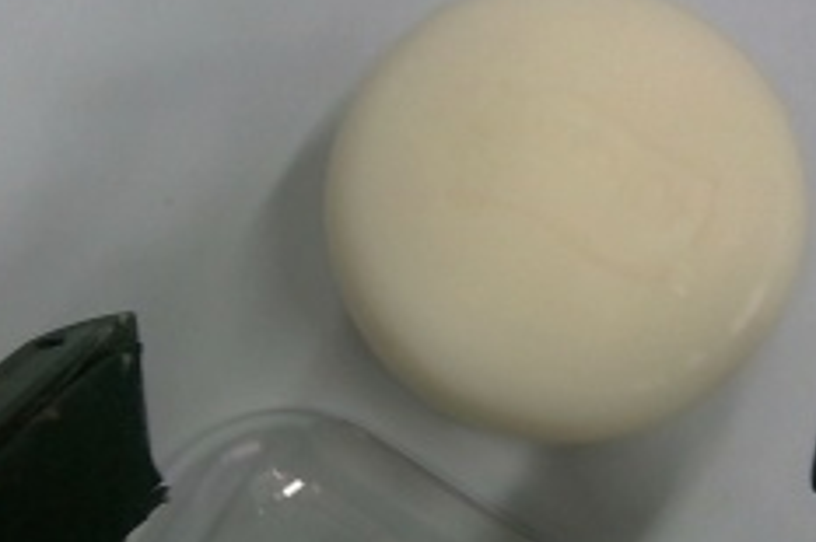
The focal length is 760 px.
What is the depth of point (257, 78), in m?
0.140
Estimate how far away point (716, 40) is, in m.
0.104
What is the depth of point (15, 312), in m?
0.136
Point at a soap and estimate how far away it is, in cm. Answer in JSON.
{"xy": [565, 180], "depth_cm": 9.9}
